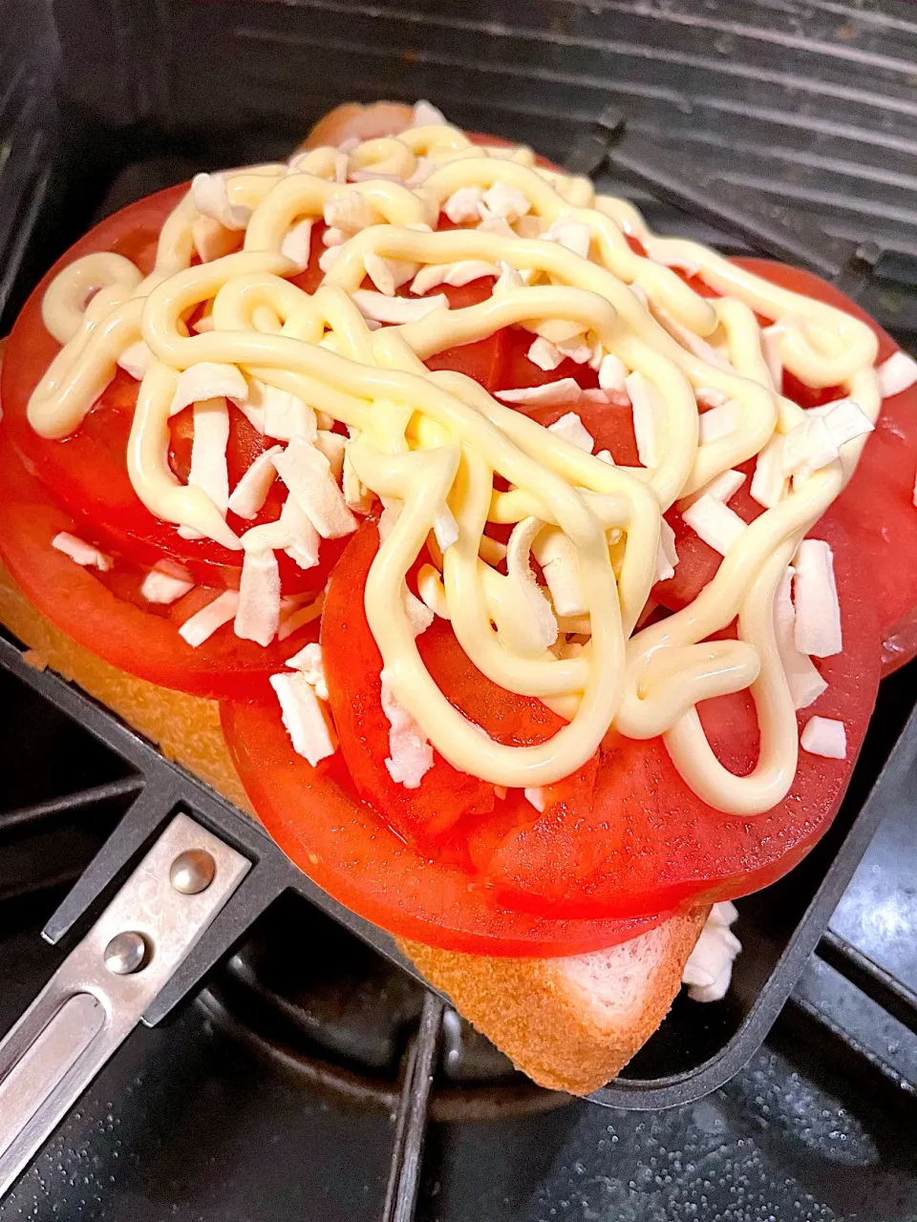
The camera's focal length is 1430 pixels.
Q: How long would a straight line from the white cheese shred at (816, 600) to the red tomato slice at (576, 832) be? I need it in centimeters. Just the number.
A: 5.2
Q: How long would a straight line from the spot at (575, 1030) to the swirl of mayonnaise at (488, 436) be? I need it in centimeters. Just the number.
A: 8.7
Q: How long would a straight line from the spot at (629, 506) to the spot at (23, 553) be? I need it in centimeters. Just the number.
A: 9.5
Q: How far does the white cheese shred at (816, 600) lie from the point of view of this shot? I need it in centimeters. Just the number.
A: 21.2
Q: How far is the swirl of mayonnaise from where the picture was taken? I need it in centimeters. Just the number.
A: 19.5
Q: I want to know how far the spot at (23, 553) is from the camera. I need it in centimeters. Just the number.
A: 22.2
Q: i need the depth for the red tomato slice at (576, 832)
I need it in centimeters. Just the number.
A: 19.4
Q: Camera distance of the spot at (629, 506)? I need it in centimeters. Just the number.
A: 19.6
